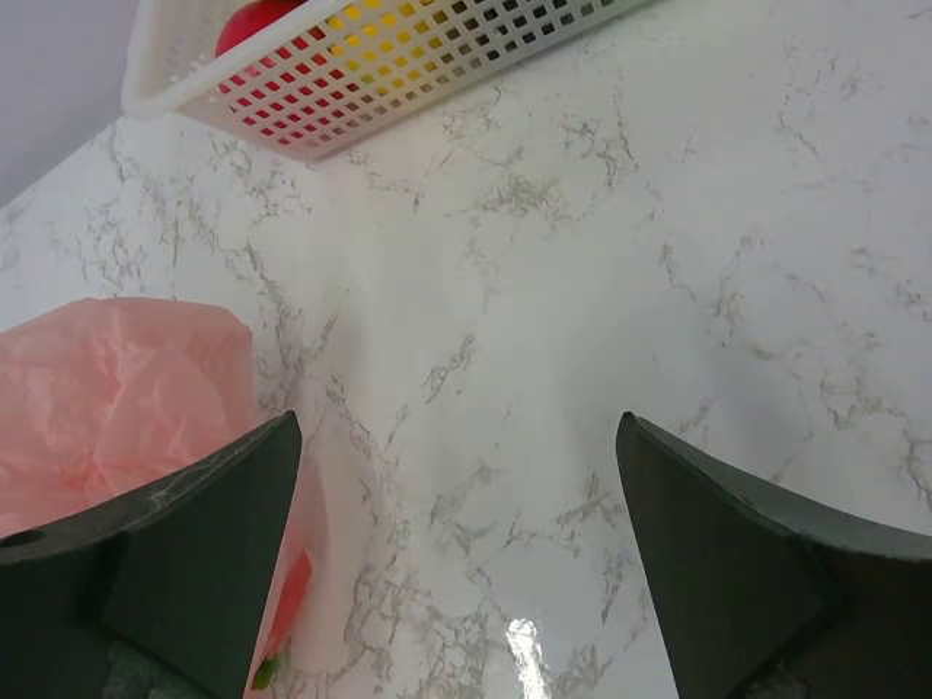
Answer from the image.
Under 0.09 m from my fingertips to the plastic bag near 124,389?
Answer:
No
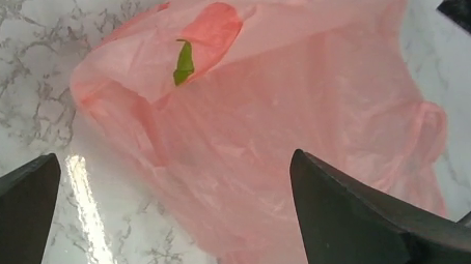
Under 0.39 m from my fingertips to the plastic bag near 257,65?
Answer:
Yes
